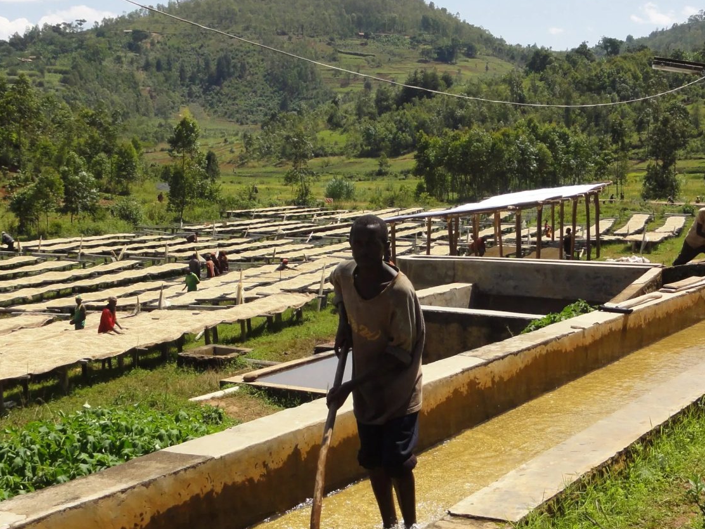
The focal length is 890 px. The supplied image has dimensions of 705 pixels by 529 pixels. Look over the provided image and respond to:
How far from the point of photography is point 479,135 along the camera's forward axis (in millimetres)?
49732

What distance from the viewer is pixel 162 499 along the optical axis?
4156 mm

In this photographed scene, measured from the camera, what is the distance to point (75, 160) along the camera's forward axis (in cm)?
4644

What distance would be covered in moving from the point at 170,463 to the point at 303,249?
25.4 m

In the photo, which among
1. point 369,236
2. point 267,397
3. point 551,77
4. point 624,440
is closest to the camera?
point 369,236

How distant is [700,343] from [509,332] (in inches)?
74.6

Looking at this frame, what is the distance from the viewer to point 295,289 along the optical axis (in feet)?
68.3

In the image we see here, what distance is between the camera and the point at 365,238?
3931 millimetres

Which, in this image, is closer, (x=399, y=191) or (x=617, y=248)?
(x=617, y=248)

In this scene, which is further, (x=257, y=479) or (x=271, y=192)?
(x=271, y=192)

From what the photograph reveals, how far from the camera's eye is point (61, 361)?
43.6 ft

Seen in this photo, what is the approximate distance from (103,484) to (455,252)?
14.1 meters

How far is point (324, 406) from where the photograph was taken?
5.23 m

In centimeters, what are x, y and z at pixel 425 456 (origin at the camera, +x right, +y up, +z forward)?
(47, -123, 565)

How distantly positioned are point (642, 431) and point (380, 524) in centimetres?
154

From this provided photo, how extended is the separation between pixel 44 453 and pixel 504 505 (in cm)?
279

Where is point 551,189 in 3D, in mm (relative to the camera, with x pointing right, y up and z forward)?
(4469, 1688, 19839)

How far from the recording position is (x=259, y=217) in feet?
141

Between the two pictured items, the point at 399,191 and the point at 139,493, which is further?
the point at 399,191

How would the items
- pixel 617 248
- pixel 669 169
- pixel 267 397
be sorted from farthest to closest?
1. pixel 669 169
2. pixel 617 248
3. pixel 267 397

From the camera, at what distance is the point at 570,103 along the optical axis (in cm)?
7018

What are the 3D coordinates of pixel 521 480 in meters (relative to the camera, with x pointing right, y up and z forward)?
(0.78, -1.00, 4.08)

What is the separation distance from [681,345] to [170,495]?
620cm
